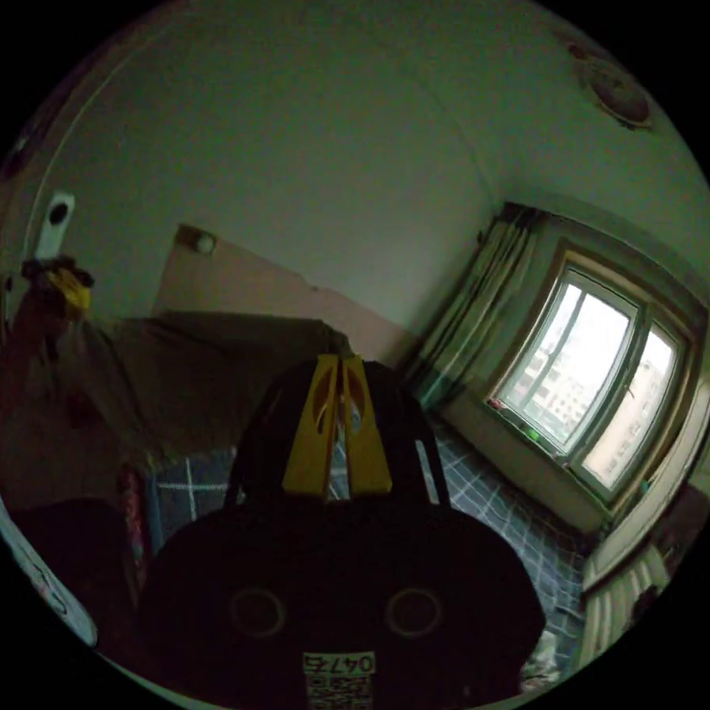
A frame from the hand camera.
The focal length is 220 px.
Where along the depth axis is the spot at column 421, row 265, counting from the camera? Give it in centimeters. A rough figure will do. roughly 146 centimeters
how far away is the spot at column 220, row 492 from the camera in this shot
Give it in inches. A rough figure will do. roughly 18 inches
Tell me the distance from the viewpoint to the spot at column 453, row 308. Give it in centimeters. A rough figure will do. roughly 178 centimeters
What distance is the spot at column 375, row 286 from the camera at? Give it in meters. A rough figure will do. roughly 1.34 meters
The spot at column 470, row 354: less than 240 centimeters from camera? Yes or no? yes
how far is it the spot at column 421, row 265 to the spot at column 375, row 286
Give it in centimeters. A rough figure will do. roughly 42 centimeters
